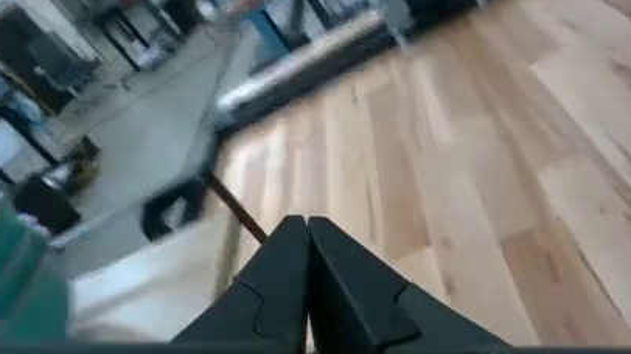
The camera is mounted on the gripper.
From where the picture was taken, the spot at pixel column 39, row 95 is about 173.2 inches away.
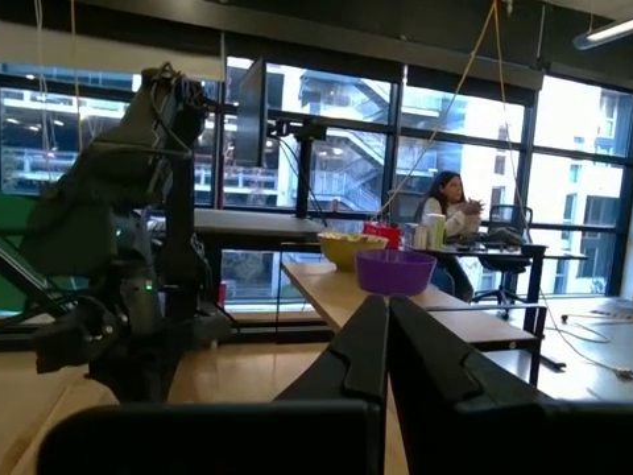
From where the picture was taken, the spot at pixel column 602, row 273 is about 160.2 inches away.
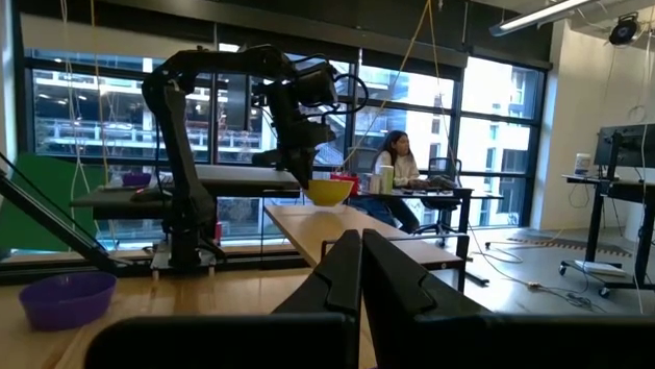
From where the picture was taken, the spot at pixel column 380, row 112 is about 140.9 inches away.
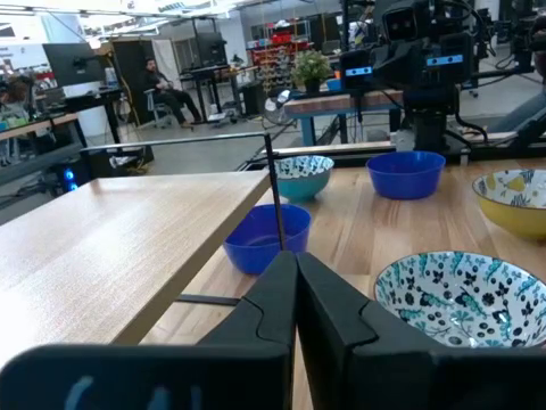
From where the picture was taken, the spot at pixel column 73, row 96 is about 145.7 inches away.
